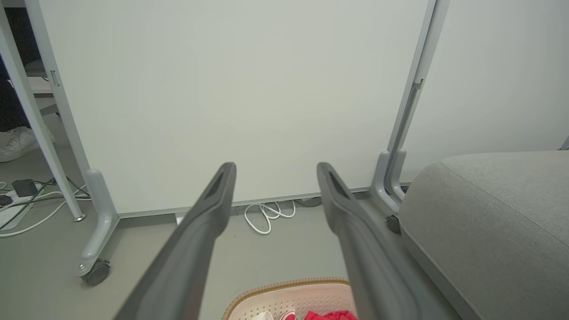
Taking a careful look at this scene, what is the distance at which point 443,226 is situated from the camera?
0.501 m

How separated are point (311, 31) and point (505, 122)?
0.961 meters

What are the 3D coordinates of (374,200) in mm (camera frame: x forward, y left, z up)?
(936, -392, -206)

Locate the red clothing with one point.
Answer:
[329,316]

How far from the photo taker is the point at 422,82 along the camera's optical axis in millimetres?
727

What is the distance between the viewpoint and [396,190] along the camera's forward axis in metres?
0.887

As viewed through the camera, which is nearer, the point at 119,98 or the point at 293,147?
the point at 119,98

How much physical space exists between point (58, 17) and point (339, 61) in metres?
0.676

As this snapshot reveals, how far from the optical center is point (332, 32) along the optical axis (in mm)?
587

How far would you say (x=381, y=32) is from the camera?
0.616 metres

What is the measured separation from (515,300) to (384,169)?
53.4 cm

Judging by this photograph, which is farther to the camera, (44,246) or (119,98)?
(44,246)

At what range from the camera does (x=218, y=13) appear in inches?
20.03

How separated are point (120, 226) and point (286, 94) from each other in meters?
0.719

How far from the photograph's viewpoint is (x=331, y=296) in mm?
453

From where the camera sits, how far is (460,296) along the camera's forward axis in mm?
457

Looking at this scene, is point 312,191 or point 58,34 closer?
point 58,34

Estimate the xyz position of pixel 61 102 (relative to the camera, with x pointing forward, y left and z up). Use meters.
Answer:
(0.510, 0.546, 0.124)
